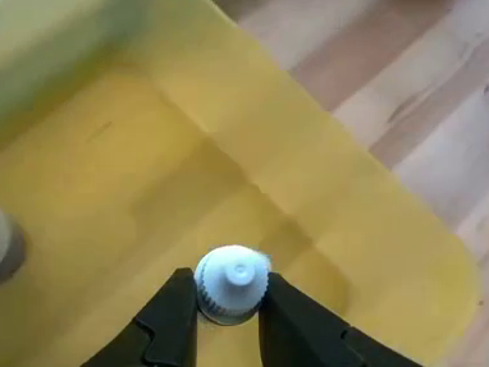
Do you know how wide the small white-capped food coloring bottle is? Answer in meters. Number only.

0.016

